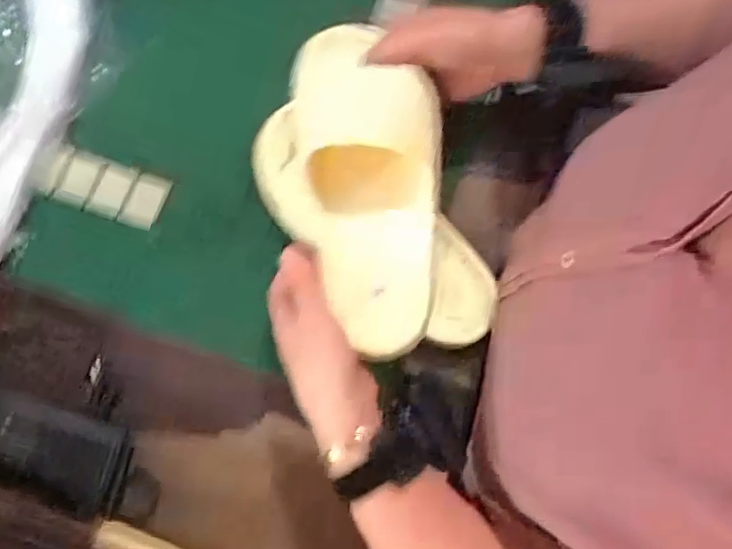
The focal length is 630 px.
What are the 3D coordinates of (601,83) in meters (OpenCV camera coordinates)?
(0.180, -0.146, 0.482)

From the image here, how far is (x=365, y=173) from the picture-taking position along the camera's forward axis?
420 millimetres

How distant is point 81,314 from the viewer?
51.4 centimetres

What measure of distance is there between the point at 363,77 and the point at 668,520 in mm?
342

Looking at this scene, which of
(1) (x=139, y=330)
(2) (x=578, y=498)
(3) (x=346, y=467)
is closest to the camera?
(2) (x=578, y=498)

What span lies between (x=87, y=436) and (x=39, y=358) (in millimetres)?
75

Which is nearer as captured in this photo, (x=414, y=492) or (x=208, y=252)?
(x=414, y=492)

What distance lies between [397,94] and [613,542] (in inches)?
12.46

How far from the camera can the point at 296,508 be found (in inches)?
19.92

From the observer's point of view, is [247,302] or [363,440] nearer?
[363,440]

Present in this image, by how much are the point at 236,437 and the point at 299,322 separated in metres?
0.14

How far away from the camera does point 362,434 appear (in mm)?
399

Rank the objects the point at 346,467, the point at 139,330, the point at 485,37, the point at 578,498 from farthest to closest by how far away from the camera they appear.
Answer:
the point at 139,330 → the point at 485,37 → the point at 346,467 → the point at 578,498

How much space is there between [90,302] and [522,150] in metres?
0.38

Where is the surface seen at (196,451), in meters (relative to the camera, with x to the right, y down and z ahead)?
(-0.136, 0.142, 0.503)

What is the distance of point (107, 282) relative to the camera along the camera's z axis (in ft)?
1.70

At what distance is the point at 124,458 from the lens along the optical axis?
19.37 inches

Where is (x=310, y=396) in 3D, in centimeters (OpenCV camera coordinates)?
(-3.7, 8.1, 41.8)

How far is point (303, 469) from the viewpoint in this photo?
20.17 inches

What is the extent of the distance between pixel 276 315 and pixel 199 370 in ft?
0.41

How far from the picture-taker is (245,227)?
54.3cm

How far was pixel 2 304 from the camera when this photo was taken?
0.51m
